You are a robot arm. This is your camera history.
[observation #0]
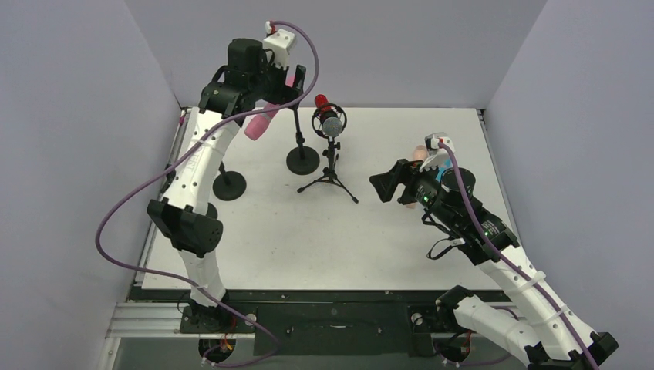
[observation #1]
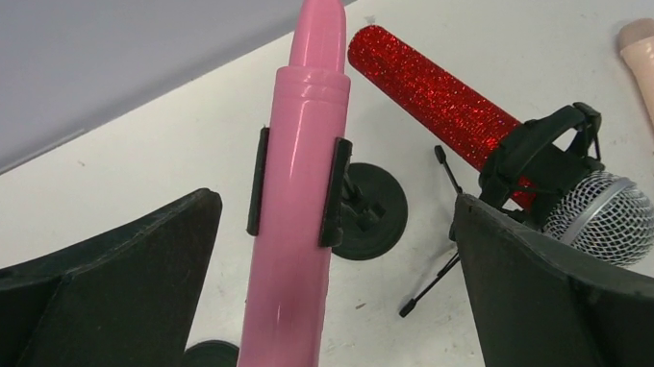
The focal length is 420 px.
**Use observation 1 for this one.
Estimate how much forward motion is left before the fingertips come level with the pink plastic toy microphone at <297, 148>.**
2.3 centimeters

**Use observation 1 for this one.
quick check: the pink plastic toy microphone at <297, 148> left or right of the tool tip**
left

